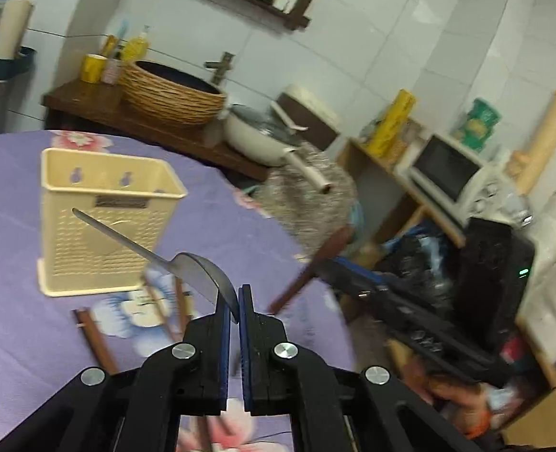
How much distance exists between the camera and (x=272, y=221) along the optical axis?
2.253 feet

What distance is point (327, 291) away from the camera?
571 mm

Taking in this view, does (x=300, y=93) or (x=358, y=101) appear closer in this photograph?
(x=300, y=93)

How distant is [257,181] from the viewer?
39.31 inches

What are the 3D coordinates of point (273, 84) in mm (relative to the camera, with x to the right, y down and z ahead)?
(-4, -634, 1221)

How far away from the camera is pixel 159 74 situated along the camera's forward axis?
0.974 meters

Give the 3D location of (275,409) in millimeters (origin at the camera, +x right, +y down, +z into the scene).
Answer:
(1, 50, 69)

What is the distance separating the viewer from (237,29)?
40.73 inches

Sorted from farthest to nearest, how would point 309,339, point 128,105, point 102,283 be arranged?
point 128,105, point 309,339, point 102,283

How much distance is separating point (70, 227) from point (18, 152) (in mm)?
339

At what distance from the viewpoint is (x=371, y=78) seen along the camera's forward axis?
4.278ft

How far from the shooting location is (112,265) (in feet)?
0.930

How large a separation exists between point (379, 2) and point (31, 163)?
1526 mm

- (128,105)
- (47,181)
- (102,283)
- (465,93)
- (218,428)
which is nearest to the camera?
(47,181)

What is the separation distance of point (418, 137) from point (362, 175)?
425 mm

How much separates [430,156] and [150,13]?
4.287ft

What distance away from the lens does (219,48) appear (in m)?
1.065

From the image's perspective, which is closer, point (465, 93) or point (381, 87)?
point (465, 93)

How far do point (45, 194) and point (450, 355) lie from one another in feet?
1.020

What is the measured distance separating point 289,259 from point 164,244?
0.863ft

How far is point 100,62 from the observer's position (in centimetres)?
82.5

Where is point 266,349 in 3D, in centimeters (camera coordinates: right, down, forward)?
(-0.3, 3.8, 8.4)
